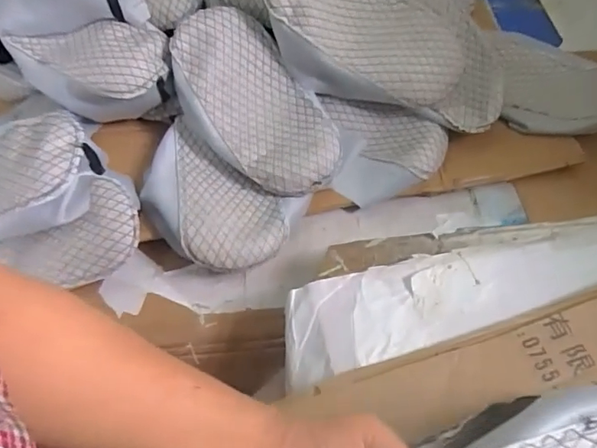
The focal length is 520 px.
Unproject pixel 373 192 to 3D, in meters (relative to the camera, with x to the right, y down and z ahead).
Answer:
(0.114, -0.048, 0.787)

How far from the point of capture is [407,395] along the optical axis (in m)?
0.532

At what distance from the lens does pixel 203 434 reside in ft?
1.092

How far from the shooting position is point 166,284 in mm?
733

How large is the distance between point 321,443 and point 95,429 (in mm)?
140

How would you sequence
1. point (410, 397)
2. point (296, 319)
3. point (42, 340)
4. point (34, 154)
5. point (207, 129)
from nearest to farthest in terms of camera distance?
1. point (42, 340)
2. point (410, 397)
3. point (296, 319)
4. point (34, 154)
5. point (207, 129)

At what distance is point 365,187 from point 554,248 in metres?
0.271

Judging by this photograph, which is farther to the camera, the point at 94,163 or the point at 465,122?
the point at 465,122

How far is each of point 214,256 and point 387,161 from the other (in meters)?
0.299

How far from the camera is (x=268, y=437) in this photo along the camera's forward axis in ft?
1.128

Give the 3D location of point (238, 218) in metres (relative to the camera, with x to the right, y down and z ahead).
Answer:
(-0.083, -0.008, 0.721)

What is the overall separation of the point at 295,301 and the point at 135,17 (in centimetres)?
51.2

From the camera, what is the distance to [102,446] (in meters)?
0.315

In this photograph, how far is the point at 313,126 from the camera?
75.8 centimetres

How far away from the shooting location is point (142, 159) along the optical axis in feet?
2.849

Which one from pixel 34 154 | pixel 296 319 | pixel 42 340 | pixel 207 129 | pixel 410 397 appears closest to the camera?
pixel 42 340

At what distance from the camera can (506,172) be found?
0.819 m

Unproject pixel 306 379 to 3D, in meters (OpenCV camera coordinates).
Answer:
(0.009, 0.173, 0.583)

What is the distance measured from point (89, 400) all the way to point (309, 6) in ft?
2.058

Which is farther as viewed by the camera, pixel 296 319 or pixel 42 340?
pixel 296 319

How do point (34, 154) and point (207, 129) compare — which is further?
point (207, 129)

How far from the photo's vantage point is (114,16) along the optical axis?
0.775 meters

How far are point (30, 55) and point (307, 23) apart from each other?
42.3 cm
